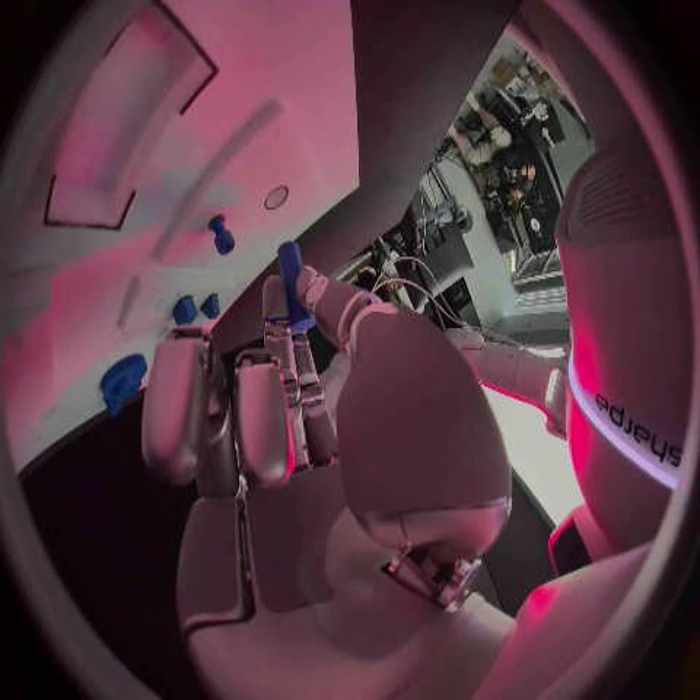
The scene depth at the spot at (484,372) is 36.9cm.
The spot at (274,139) is at a depth of 8.9cm.
The direct distance between the spot at (274,139) and the spot at (461,271) works out to 164.7cm.
The distance from the camera to the spot at (231,215) is 11.5cm.
The actual distance between the spot at (231,215) and the spot at (340,161) is close to 10.8cm.
The photo places the spot at (340,161) at a depth of 15.2cm.
